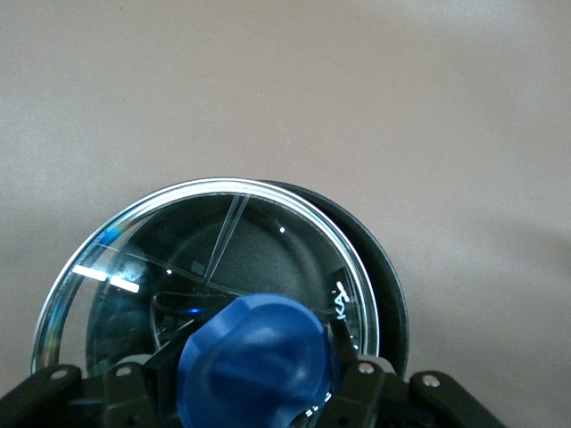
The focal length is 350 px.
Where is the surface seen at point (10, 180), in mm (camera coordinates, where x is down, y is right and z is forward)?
(-27, -204, 251)

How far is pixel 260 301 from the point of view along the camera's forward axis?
0.127 m

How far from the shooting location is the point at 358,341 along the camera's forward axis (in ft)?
0.622

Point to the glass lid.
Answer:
(222, 259)

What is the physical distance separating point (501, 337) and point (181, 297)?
10.23 inches

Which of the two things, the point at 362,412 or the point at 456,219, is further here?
the point at 456,219

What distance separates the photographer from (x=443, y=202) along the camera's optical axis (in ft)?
0.951

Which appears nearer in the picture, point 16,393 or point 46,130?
point 16,393

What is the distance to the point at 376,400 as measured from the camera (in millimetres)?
96

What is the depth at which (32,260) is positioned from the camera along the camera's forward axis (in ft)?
0.813

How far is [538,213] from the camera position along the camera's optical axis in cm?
29.9

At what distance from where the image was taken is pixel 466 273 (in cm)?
28.6

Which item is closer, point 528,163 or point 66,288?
point 66,288

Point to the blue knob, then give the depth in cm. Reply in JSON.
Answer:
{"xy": [253, 361], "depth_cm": 12.9}

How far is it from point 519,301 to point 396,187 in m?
0.143

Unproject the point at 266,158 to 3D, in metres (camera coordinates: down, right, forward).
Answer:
(-0.047, -0.017, 0.275)

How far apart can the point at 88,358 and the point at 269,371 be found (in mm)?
100

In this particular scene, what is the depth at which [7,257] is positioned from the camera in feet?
0.807

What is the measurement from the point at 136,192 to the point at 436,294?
25.1 centimetres
